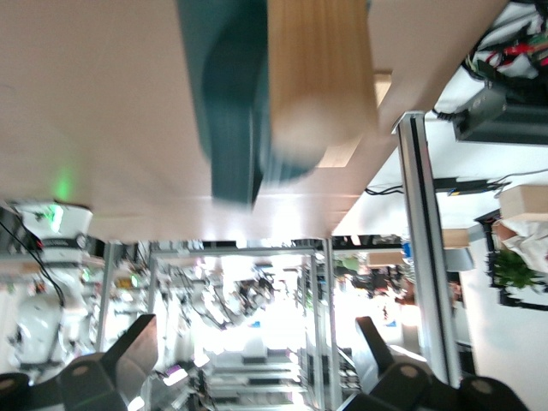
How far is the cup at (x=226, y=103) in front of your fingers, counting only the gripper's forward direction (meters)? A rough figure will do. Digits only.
0.05
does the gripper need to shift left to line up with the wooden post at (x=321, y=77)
Nope
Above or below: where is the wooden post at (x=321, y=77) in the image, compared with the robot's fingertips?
Above
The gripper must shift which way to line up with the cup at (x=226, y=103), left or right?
left
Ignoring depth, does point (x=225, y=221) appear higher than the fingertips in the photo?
Yep
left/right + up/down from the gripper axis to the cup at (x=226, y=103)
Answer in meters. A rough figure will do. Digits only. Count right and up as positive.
(-0.02, 0.12)
